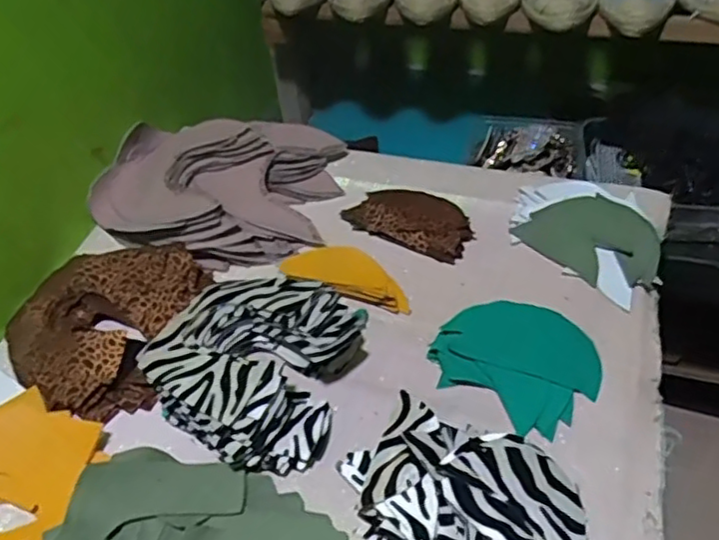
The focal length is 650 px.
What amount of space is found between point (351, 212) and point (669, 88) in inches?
24.20

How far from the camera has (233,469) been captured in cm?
52.9

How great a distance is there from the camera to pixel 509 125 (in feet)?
3.04

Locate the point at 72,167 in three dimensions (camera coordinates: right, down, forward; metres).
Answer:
(-0.312, -0.111, 0.708)

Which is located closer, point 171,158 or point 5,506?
point 5,506

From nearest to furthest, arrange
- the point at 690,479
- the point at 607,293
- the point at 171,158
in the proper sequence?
1. the point at 607,293
2. the point at 171,158
3. the point at 690,479

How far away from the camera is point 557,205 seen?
68.4cm

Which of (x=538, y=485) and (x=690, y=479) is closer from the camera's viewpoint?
(x=538, y=485)

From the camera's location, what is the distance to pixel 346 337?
55.8cm

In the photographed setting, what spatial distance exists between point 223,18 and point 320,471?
0.65 m

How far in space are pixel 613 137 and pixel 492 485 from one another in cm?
57.1

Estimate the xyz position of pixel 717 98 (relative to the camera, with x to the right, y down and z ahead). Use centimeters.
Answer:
(56.7, -27.1, 103.3)

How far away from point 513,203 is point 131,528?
490 millimetres

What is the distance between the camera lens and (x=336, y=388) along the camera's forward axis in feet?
1.94

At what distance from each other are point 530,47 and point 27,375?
89.8cm

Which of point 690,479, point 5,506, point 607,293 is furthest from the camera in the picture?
point 690,479

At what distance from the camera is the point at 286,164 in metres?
0.76

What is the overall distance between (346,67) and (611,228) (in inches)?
27.09

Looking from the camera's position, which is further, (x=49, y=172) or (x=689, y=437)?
(x=689, y=437)

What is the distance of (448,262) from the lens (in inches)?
26.78

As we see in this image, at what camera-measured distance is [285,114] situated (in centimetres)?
105.3

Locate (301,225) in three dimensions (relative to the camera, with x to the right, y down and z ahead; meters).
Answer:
(-0.064, -0.049, 0.718)

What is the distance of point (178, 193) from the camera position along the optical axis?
70.4 cm
